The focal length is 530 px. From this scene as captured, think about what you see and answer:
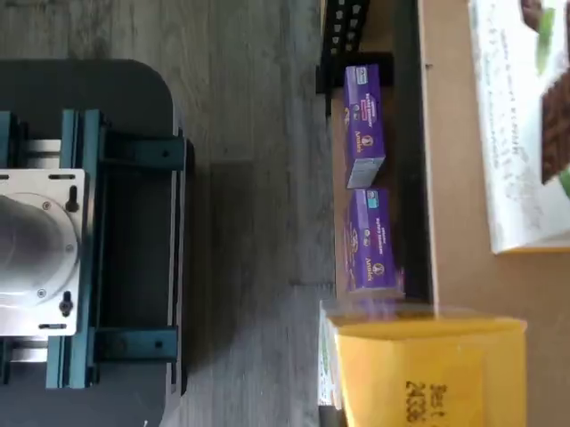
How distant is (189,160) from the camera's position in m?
0.907

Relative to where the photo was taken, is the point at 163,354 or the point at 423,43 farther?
the point at 163,354

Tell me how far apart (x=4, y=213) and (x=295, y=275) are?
591mm

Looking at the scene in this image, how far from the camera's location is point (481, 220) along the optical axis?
0.941ft

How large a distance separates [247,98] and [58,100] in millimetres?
429

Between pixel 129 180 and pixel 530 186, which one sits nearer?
pixel 530 186

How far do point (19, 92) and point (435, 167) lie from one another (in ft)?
2.049

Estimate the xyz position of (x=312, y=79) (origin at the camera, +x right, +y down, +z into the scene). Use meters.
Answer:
(0.039, -0.288, 1.077)

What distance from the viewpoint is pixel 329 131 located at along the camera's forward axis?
3.474ft

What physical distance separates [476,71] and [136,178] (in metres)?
0.508

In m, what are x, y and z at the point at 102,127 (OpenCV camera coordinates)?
(-0.227, -0.114, 0.644)

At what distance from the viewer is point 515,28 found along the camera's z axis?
0.238 m

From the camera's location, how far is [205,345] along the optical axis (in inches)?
38.94

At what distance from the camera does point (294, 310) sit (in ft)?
3.278

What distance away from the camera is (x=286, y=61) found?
3.557ft

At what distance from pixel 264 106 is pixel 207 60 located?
149mm

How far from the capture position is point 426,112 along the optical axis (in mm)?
298

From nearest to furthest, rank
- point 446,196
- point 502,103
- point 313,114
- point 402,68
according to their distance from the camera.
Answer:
point 502,103
point 446,196
point 402,68
point 313,114

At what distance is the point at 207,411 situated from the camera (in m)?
0.969

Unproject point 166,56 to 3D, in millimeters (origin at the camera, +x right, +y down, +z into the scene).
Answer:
(-253, -336, 1088)

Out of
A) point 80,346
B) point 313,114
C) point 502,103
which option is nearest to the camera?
point 502,103

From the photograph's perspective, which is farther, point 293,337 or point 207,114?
point 207,114

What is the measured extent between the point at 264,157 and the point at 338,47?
26.6 centimetres
